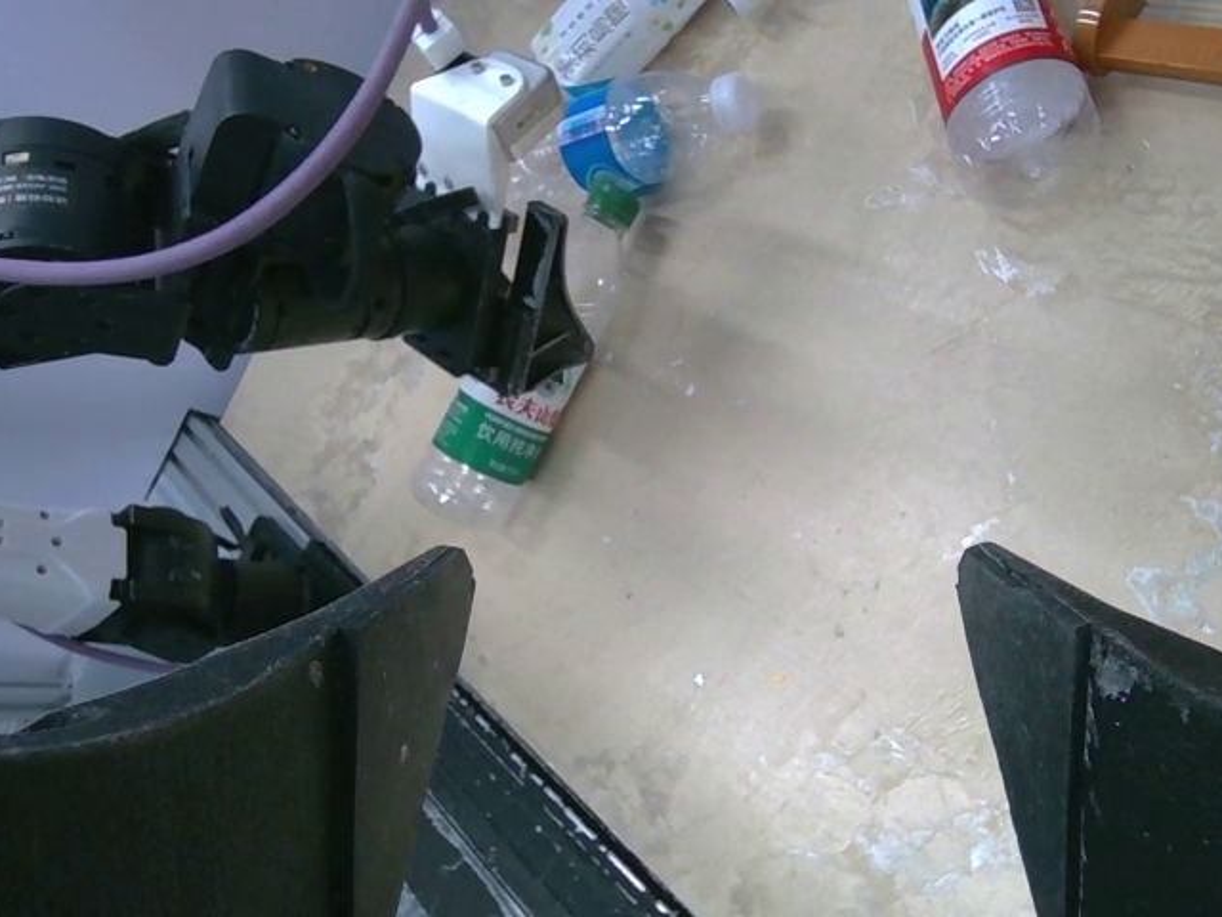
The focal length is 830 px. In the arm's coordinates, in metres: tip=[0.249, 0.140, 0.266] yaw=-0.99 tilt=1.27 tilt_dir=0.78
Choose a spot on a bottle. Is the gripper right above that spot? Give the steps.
Bottle: pixel (642, 132)
Where the gripper would land: (1033, 661)
Offset right in the image ≈ -0.180 m
Offset up in the image ≈ 0.315 m
Image right, in the arm's axes = (cos(yaw), sin(yaw)) = (cos(-0.99), sin(-0.99)) = (0.549, -0.836)
Image up, in the arm's axes = (-sin(yaw), cos(yaw)) = (0.836, 0.549)
Move = offset right × image right + offset up × image up = -0.180 × (0.549, -0.836) + 0.315 × (0.836, 0.549) = (0.165, 0.323) m
New position = tip + move = (0.249, 0.140) + (0.165, 0.323) = (0.414, 0.463) m
Distance to move = √(0.165² + 0.323²) = 0.363 m
Lined up (within 0.02 m)? 0.363 ≥ 0.02, so no
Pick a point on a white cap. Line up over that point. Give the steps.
White cap: pixel (737, 106)
Where the gripper would land: (1033, 661)
Offset right in the image ≈ -0.130 m
Offset up in the image ≈ 0.334 m
Image right, in the arm's axes = (cos(yaw), sin(yaw)) = (cos(-0.99), sin(-0.99)) = (0.549, -0.836)
Image up, in the arm's axes = (-sin(yaw), cos(yaw)) = (0.836, 0.549)
Move = offset right × image right + offset up × image up = -0.130 × (0.549, -0.836) + 0.334 × (0.836, 0.549) = (0.208, 0.292) m
New position = tip + move = (0.249, 0.140) + (0.208, 0.292) = (0.457, 0.432) m
Distance to move = √(0.208² + 0.292²) = 0.359 m
Lined up before moving (within 0.02 m)? 0.359 ≥ 0.02, so no
